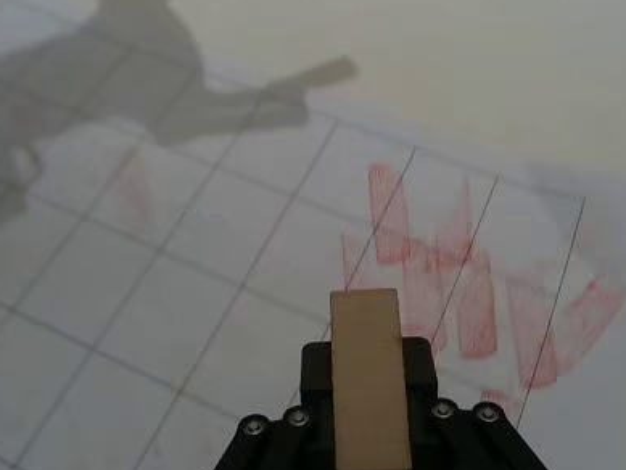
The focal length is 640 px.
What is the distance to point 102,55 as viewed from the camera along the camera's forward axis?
283mm

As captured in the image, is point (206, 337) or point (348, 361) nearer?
point (348, 361)

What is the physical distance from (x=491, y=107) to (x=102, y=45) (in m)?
0.17

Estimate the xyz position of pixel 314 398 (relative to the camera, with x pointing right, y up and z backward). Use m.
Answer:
(0.001, -0.040, -0.159)

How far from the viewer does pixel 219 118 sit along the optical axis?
0.26m

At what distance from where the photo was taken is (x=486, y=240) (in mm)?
229

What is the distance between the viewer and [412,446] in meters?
0.15

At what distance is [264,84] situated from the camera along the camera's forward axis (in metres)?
0.27

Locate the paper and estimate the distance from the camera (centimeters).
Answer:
(160, 343), 21.8 centimeters

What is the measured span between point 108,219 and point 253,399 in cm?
9.0

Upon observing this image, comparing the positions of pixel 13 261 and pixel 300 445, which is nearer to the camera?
pixel 300 445

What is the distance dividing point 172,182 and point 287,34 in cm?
8.9

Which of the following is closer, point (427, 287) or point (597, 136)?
point (427, 287)

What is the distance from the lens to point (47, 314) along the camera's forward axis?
225mm

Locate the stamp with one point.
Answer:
(367, 383)

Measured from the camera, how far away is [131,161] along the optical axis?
25.5cm

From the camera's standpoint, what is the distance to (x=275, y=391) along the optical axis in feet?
0.68

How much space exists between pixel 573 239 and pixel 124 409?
0.17 m

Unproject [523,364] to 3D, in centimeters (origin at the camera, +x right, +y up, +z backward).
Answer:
(6.9, -4.3, -20.7)
